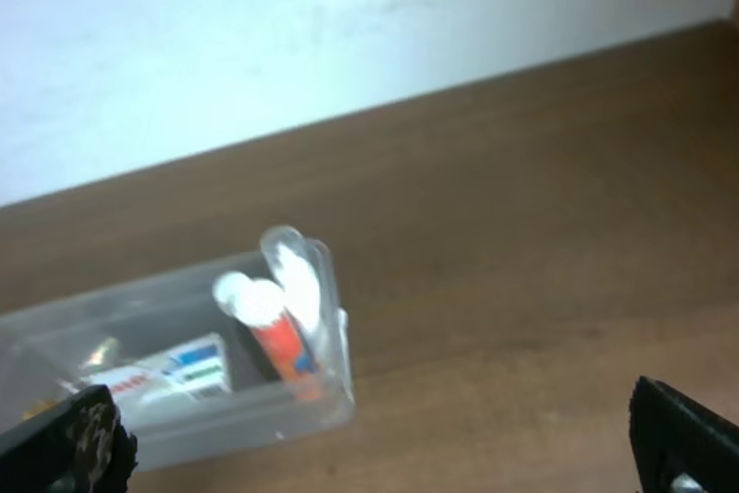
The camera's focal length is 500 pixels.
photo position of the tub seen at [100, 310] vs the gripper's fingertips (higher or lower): higher
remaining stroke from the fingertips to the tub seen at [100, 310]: 299 millimeters
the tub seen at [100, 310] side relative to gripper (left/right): left
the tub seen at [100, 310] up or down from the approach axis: down
